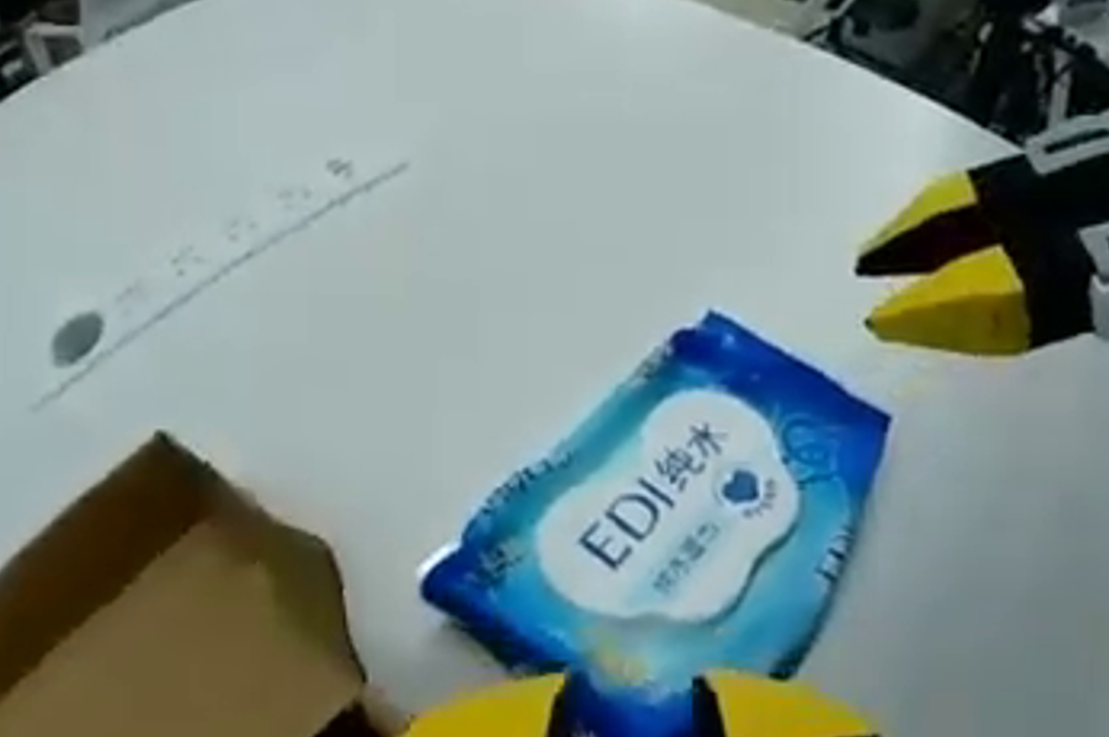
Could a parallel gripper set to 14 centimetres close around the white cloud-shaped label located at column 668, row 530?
yep
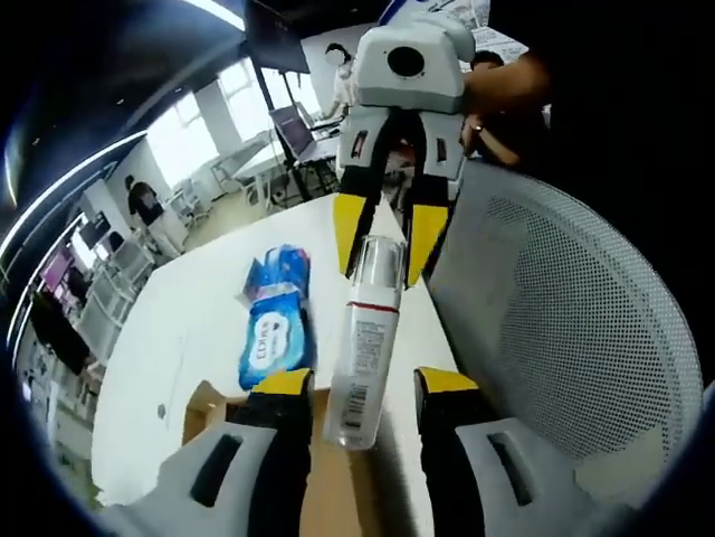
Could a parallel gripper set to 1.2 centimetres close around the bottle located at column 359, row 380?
nope
